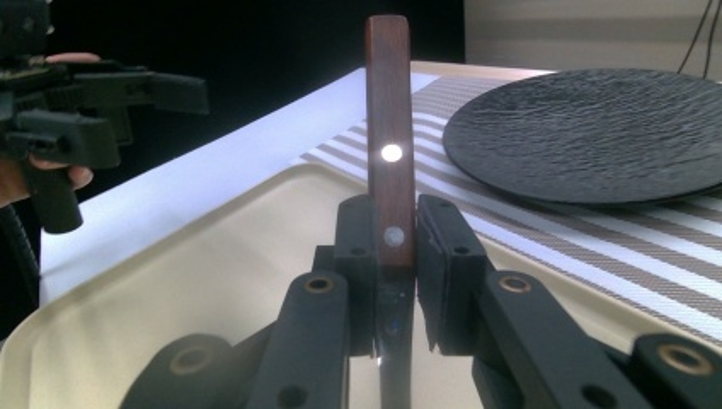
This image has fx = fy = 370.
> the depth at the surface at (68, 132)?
0.161 m
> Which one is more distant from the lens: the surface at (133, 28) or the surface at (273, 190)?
The surface at (133, 28)
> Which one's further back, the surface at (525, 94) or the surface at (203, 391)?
The surface at (525, 94)
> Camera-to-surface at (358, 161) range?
0.364 m
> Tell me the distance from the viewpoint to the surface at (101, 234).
0.369 m
